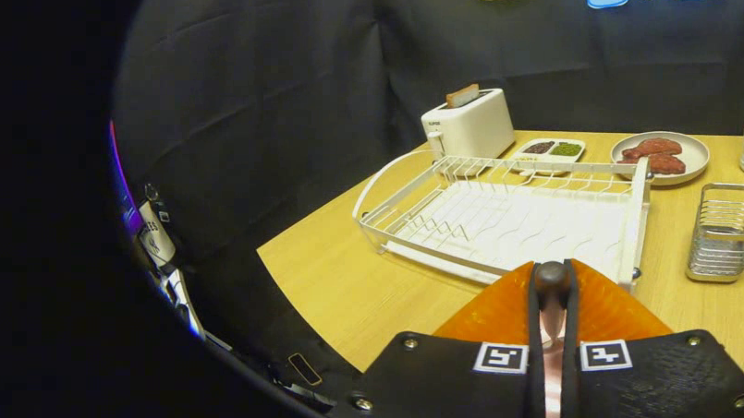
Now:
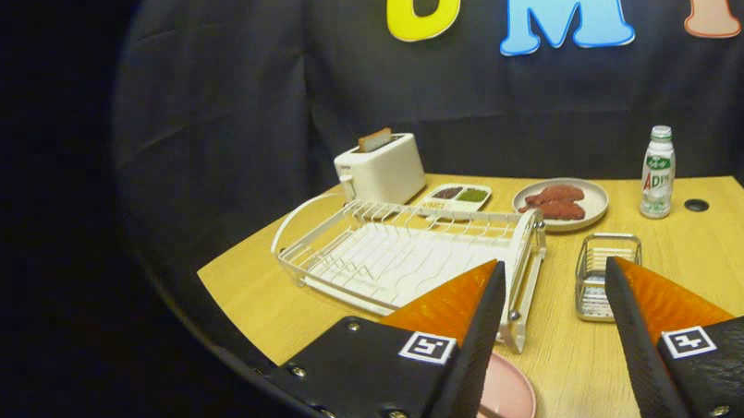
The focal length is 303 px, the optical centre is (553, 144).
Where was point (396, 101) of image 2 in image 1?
[481, 59]
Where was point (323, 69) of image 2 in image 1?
[399, 35]
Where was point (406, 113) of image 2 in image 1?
[491, 70]
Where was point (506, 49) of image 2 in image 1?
[594, 2]
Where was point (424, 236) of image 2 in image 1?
[521, 192]
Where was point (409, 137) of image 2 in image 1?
[498, 93]
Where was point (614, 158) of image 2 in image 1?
[710, 111]
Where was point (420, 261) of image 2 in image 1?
[517, 217]
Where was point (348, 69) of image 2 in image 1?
[427, 32]
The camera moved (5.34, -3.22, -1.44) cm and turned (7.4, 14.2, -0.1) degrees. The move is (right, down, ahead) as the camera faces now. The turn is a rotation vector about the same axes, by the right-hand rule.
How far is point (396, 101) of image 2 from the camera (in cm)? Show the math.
In image 1: (481, 59)
Lens distortion: too large to triangulate
Estimated depth ≈ 84.4 cm
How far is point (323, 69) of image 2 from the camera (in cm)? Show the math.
In image 1: (399, 35)
Lens distortion: too large to triangulate
Estimated depth ≈ 83.6 cm
